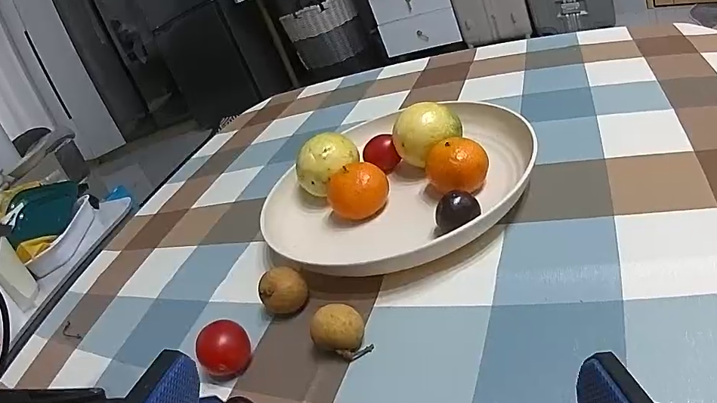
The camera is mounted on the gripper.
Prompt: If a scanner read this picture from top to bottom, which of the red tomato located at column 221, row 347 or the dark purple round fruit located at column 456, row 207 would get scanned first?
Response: the dark purple round fruit

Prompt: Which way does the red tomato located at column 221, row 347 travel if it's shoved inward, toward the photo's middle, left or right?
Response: right

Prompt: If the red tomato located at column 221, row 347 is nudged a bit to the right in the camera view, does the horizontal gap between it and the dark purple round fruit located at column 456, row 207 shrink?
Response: yes

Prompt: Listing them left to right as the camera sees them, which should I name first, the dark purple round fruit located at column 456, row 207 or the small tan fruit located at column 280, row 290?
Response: the small tan fruit

